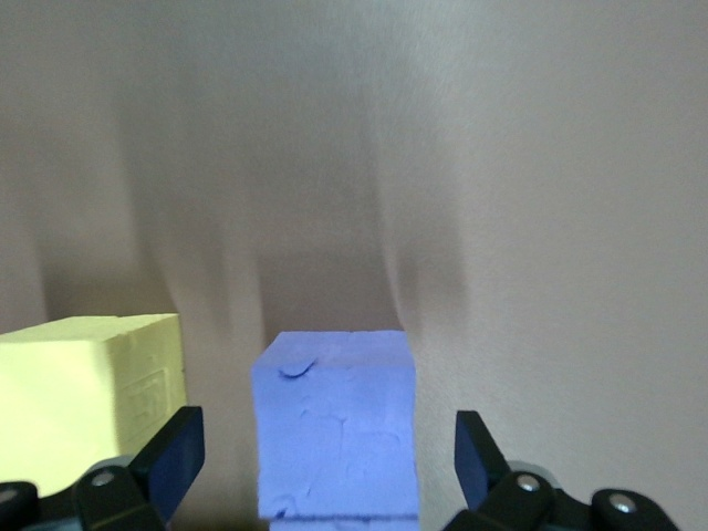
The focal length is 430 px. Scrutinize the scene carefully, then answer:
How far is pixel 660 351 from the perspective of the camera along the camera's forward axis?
0.674 feet

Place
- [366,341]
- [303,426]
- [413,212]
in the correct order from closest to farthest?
[303,426], [366,341], [413,212]

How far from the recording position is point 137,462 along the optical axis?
0.378ft

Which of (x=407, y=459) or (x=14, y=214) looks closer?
(x=407, y=459)

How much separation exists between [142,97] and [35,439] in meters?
0.158

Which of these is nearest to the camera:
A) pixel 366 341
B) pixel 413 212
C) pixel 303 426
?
pixel 303 426

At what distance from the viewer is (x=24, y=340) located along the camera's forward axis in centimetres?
16.3

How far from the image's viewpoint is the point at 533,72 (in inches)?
7.83

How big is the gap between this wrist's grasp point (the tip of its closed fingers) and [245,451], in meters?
0.081

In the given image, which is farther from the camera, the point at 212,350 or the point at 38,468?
the point at 212,350

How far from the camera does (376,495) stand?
14.5 centimetres

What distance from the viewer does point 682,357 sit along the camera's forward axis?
205mm

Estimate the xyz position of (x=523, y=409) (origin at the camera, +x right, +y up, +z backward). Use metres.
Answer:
(0.082, -0.069, -0.211)

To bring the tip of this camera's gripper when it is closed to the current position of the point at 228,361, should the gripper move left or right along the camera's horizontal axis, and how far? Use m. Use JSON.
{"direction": "left", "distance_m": 0.055}

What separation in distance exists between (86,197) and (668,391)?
30.4cm

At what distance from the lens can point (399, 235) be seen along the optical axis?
0.683 ft

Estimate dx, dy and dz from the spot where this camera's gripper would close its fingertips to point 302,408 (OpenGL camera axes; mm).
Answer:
(-8, 16, 21)

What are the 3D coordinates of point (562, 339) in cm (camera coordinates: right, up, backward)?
(10.0, -3.3, -20.8)

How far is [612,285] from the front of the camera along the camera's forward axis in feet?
0.671

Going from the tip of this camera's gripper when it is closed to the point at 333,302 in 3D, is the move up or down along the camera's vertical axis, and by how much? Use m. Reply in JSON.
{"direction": "up", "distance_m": 0.046}

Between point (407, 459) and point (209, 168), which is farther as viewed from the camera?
point (209, 168)

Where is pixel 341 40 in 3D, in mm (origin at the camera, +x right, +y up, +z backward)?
(-8, 109, -202)

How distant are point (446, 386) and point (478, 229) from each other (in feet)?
0.259

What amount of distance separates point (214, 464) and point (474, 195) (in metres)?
0.190

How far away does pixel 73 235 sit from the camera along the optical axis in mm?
217

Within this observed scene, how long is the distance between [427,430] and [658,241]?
0.144m

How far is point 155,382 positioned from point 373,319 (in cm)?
10.4
